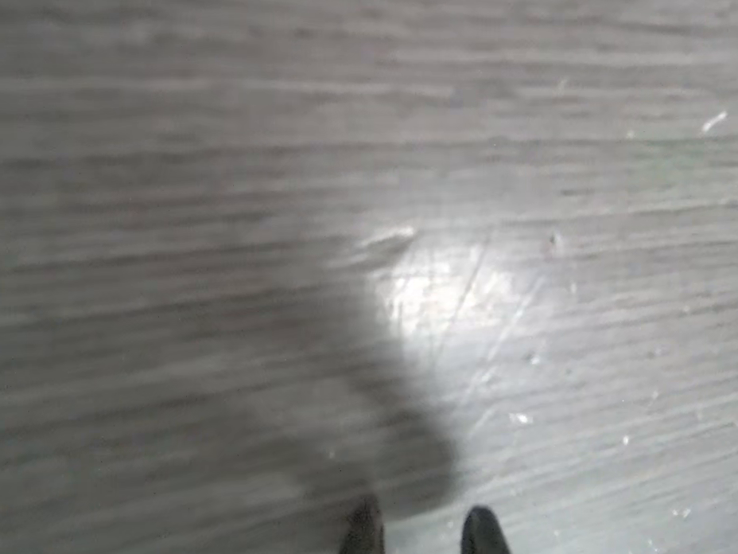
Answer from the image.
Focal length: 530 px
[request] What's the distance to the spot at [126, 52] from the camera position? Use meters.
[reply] 0.054 m
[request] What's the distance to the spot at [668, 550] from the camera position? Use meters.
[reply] 0.139 m
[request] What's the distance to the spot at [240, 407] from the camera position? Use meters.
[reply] 0.079 m
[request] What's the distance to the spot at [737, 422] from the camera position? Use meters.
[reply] 0.120 m
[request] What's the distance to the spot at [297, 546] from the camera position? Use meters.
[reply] 0.096 m
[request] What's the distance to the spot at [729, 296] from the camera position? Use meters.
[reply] 0.098 m
